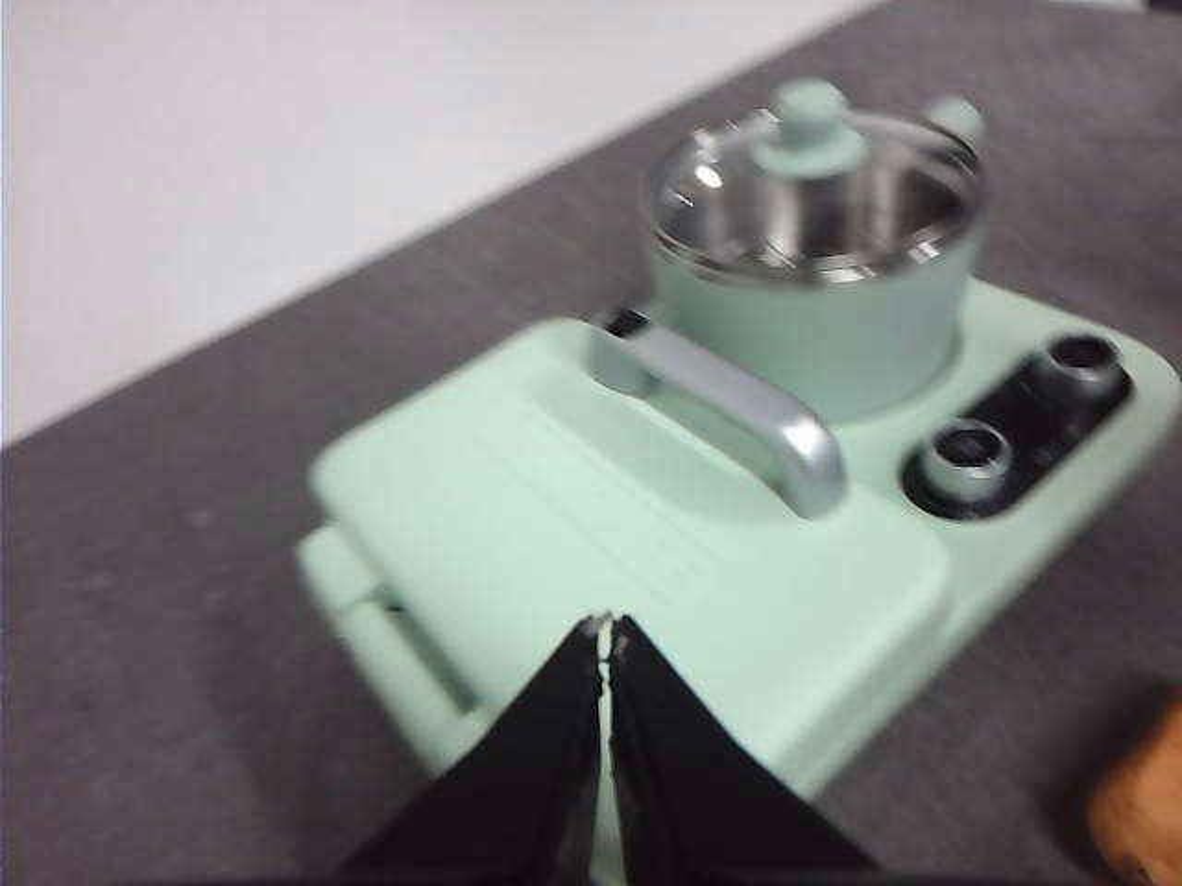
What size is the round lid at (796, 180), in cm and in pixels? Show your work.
Real size: about 15.4 cm
Opposite edges: (647, 180), (979, 180)
Size in the image = 979 - 647 = 332 px
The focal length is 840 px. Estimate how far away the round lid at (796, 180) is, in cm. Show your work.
Distance = focal length * real size / size in the image = 840 * 15.4 / 332 = 39.0 cm
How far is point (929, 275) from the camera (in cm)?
35.5
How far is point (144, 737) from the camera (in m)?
0.409
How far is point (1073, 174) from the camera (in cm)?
63.0
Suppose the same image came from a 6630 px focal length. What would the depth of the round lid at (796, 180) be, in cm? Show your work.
Distance = focal length * real size / size in the image = 6630 * 15.4 / 332 = 307.5 cm
